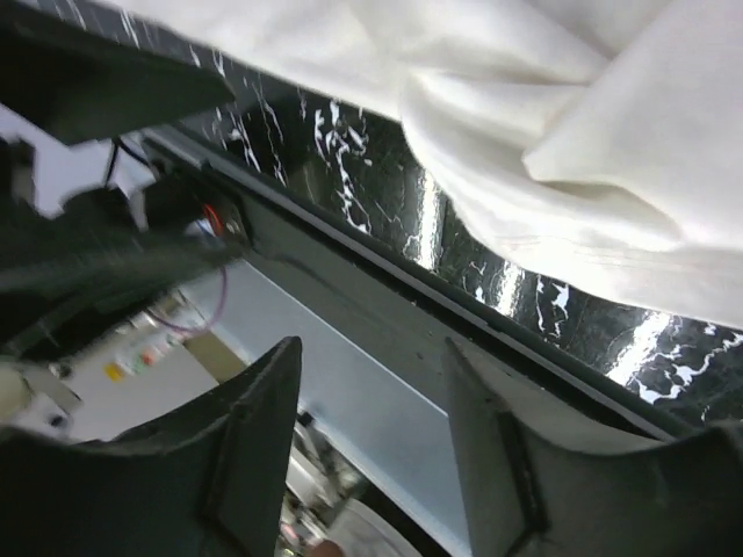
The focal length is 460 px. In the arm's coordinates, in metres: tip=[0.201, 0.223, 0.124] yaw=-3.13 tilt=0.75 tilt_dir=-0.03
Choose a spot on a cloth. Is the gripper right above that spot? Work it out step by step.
Cloth: at (576, 124)
Where the gripper would land: (518, 210)
Offset right in the picture ≈ 0.013 m
Offset up in the picture ≈ 0.046 m
Picture right, in the arm's axes = (cos(yaw), sin(yaw)) = (cos(-3.13), sin(-3.13)) = (-1.000, -0.012)
Picture up, in the arm's axes = (-sin(yaw), cos(yaw)) = (0.012, -1.000)
Move = offset right × picture right + offset up × picture up = 0.013 × (-1.000, -0.012) + 0.046 × (0.012, -1.000) = (-0.012, -0.046) m
Goal = tip + move = (0.201, 0.223) + (-0.012, -0.046) = (0.189, 0.177) m
Length of the move = √((-0.012)² + (-0.046)²) = 0.048 m
Lined up (within 0.02 m)? 0.048 ≥ 0.02, so no
